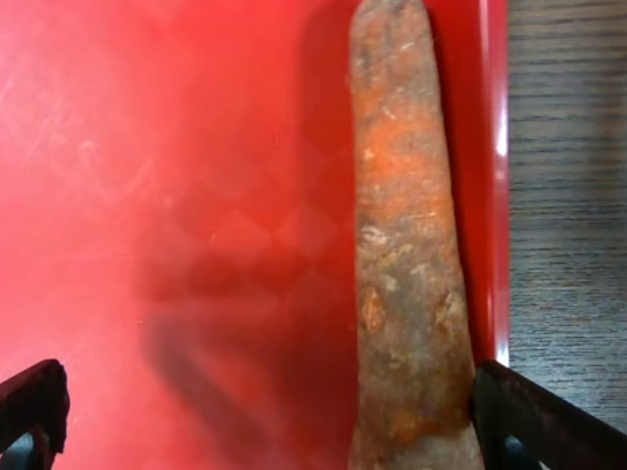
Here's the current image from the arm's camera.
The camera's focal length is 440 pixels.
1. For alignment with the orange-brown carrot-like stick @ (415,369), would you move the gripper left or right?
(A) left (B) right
(B) right
